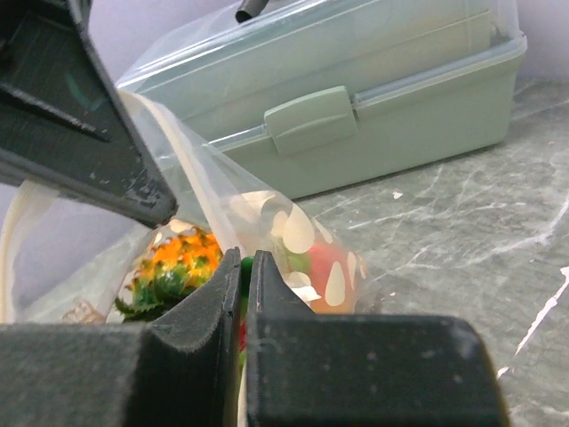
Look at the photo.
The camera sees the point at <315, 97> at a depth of 39 centimeters.
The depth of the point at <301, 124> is 40 centimeters.
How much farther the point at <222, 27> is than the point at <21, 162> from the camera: 29 centimeters.
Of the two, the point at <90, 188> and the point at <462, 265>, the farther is the point at <462, 265>.
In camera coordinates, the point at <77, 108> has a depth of 14 centimeters.
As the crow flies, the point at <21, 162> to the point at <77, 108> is 3 centimeters.
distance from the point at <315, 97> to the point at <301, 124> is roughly 3 centimeters
